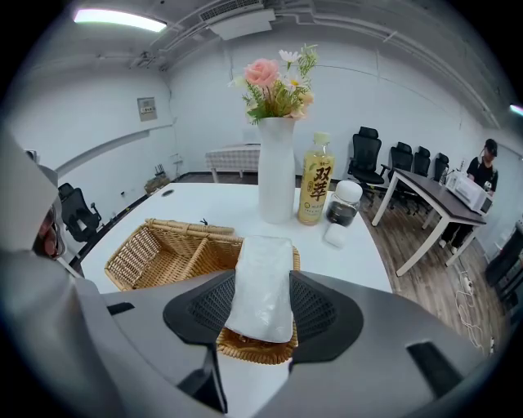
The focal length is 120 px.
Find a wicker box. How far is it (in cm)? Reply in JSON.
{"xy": [154, 244], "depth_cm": 22.5}
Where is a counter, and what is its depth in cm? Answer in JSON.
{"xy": [212, 204], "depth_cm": 40.6}
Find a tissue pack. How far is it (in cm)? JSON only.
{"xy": [265, 252], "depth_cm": 11.9}
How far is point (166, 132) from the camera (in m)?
2.23
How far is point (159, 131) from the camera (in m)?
2.05
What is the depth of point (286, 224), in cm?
31.1
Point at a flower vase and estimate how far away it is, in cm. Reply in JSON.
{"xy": [277, 167], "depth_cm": 24.1}
